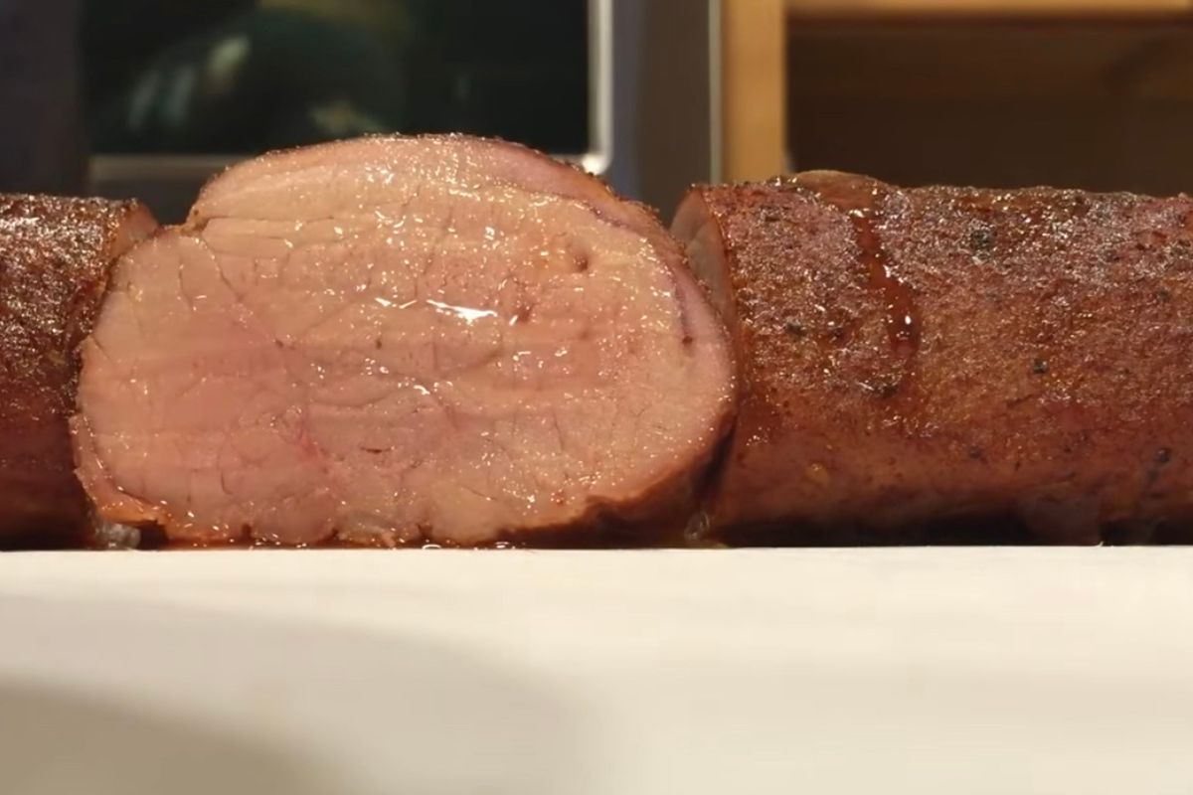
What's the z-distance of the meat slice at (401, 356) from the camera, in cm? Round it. 19 centimeters.
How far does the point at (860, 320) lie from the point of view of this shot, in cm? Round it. 19 centimeters.
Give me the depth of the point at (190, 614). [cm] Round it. 16 centimeters.
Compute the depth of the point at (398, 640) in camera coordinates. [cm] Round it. 16 centimeters.
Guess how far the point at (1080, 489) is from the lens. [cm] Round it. 19 centimeters.
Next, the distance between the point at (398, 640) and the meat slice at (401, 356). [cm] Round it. 4 centimeters.
